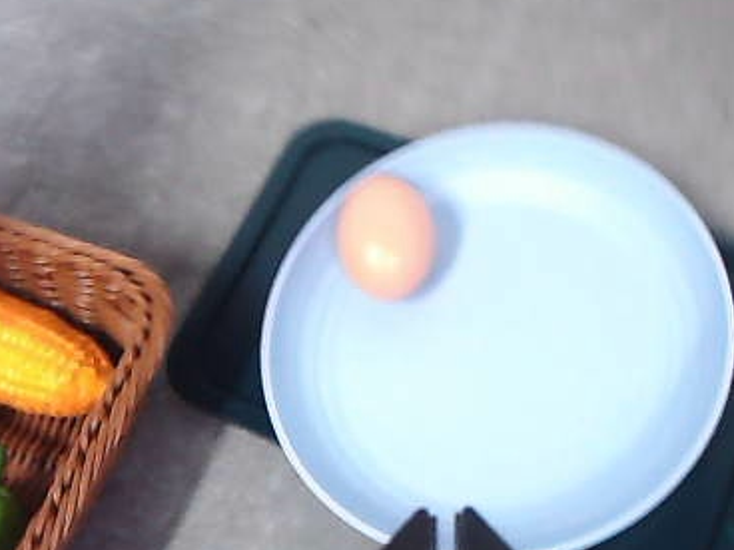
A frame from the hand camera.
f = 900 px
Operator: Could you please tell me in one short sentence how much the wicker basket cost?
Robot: I can't tell the basket's price from this photo.
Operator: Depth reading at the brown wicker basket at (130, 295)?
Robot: It's 38.3 centimetres away.
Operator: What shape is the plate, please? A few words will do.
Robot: Round, with a raised rim
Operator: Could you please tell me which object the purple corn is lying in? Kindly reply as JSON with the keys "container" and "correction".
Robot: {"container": "wicker basket", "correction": "The corn is yellow-orange, not purple."}
